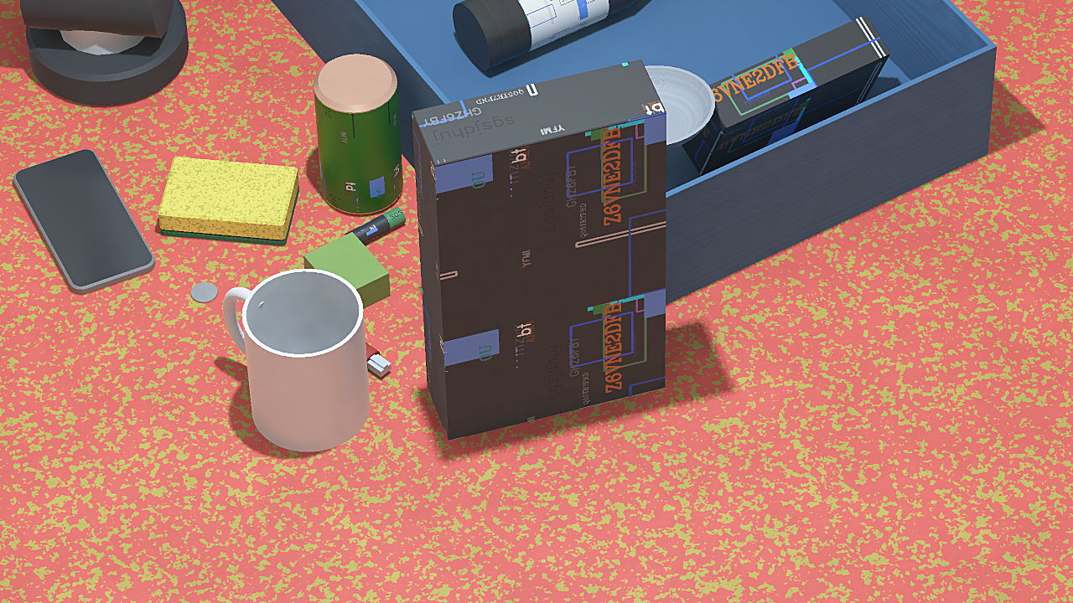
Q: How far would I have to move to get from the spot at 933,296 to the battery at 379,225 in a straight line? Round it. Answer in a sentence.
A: A straight line from the spot at 933,296 to the battery at 379,225 would be 0.4 metres long.
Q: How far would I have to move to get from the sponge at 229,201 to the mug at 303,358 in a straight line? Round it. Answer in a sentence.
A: A straight line from the sponge at 229,201 to the mug at 303,358 would be 0.3 metres long.
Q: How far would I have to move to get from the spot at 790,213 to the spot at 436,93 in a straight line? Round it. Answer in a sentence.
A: A straight line from the spot at 790,213 to the spot at 436,93 would be 0.3 metres long.
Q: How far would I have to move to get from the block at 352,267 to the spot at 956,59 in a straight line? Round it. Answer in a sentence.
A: A straight line from the block at 352,267 to the spot at 956,59 would be 0.5 metres long.
